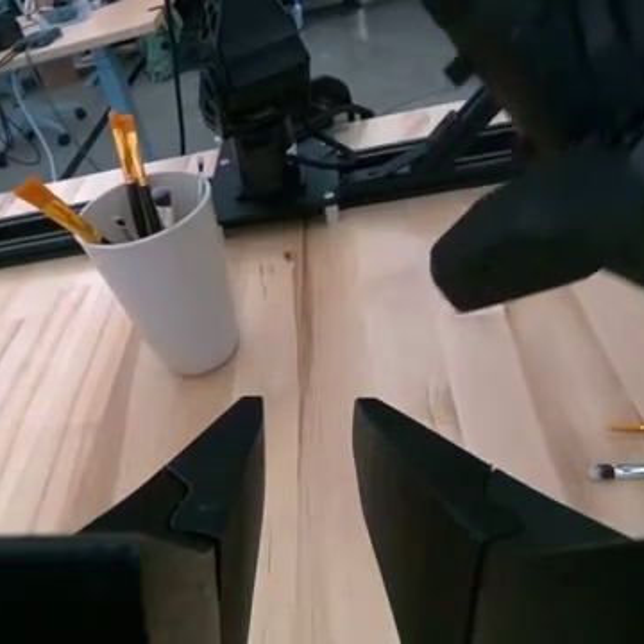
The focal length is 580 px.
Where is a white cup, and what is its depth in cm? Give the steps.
Location: (165, 269)
Edges: (112, 291), (226, 260)
Size in pixels = √((226 − 112)² + (291 − 260)²) = 118 px
Real size ≈ 7.3 cm
Distance from the camera = focal length × real size ÷ size in pixels = 580 × 7.3 ÷ 118 = 35.9 cm
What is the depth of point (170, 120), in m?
3.092
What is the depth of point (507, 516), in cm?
6.2
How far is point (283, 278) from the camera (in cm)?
46.8
